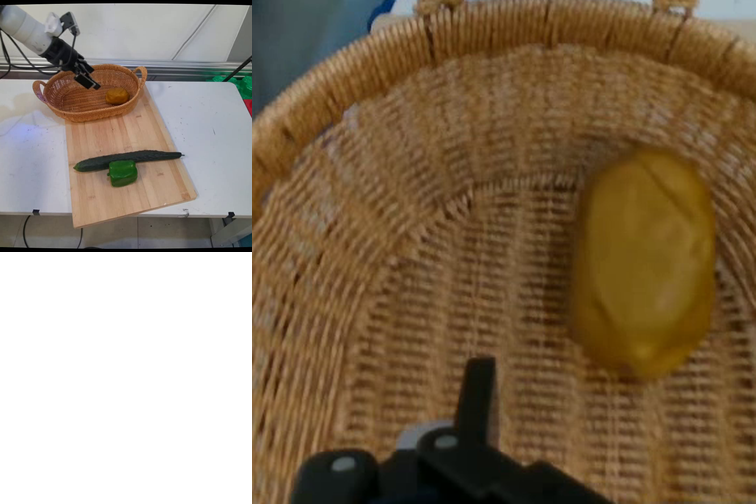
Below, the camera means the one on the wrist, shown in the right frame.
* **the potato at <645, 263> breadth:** 0.051 metres
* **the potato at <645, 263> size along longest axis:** 0.089 metres
